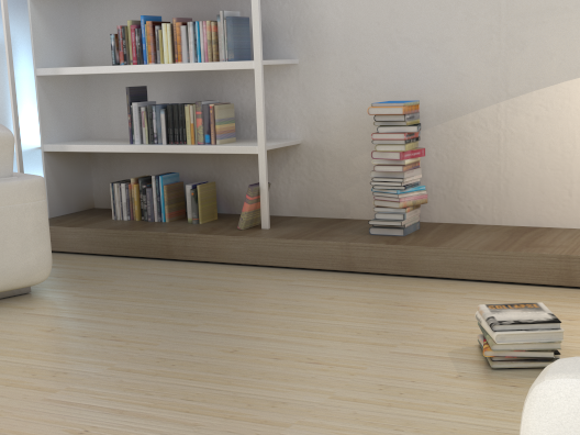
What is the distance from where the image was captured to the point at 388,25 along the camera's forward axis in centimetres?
549

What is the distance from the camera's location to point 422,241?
16.3ft

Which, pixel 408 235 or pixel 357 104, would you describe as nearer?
pixel 408 235

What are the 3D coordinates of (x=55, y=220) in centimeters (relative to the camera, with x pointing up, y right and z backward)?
(-2, -147, -615)

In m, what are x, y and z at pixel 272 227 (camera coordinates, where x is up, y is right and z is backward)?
(-0.06, -0.10, -5.56)

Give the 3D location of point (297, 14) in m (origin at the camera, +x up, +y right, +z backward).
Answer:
(1.17, 0.04, -5.73)

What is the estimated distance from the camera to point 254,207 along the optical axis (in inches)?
218

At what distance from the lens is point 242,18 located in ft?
18.3

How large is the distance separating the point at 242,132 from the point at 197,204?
57 cm

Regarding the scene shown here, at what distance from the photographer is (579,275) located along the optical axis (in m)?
4.50

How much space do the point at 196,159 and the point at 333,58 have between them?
1.14 m

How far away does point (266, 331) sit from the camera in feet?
13.1

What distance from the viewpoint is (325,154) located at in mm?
5785

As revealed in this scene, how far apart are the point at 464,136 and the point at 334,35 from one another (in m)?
0.96

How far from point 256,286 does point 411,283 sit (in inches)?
30.2

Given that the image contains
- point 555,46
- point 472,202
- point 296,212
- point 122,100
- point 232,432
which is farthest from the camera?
point 122,100

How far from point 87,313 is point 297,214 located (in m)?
1.86

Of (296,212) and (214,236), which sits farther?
(296,212)

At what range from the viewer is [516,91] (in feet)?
17.1

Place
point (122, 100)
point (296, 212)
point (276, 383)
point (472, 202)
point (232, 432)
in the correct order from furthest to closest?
point (122, 100)
point (296, 212)
point (472, 202)
point (276, 383)
point (232, 432)

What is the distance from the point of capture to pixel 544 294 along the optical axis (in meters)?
4.43

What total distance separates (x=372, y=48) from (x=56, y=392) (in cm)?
299

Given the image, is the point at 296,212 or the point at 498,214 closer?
the point at 498,214
